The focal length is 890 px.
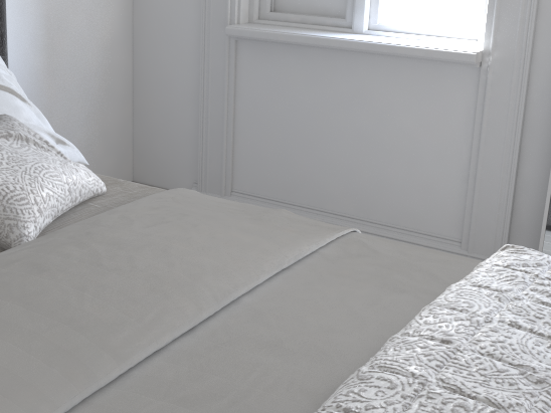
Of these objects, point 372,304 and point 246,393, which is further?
point 372,304

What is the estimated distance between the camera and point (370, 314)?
1743 mm

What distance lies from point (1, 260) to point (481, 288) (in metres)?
0.95

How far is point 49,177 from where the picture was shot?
218cm

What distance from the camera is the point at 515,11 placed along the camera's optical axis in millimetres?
3224

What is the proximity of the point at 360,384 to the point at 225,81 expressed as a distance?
2673 mm

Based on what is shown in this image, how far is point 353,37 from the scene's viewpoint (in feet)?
11.6

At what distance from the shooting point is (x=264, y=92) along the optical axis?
12.6ft

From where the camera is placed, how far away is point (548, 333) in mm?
1602

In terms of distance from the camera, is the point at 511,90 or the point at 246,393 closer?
the point at 246,393

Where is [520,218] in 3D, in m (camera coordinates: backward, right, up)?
(-3.44, 0.91, -0.04)

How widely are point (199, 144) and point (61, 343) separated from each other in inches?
104

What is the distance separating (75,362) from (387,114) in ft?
7.79

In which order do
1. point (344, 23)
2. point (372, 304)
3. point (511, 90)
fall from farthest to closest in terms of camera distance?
point (344, 23), point (511, 90), point (372, 304)

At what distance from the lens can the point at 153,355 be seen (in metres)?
1.58

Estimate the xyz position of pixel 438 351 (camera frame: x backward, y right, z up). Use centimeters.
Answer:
(-150, 26, -24)

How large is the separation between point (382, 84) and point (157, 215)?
171 centimetres

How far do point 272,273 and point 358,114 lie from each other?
1850mm

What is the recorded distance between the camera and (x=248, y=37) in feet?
12.2

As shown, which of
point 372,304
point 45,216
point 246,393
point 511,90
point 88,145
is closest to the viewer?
point 246,393

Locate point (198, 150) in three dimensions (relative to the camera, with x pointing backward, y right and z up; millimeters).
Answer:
(-4078, -354, 259)

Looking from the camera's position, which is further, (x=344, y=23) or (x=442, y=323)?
(x=344, y=23)

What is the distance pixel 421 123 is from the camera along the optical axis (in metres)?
3.53
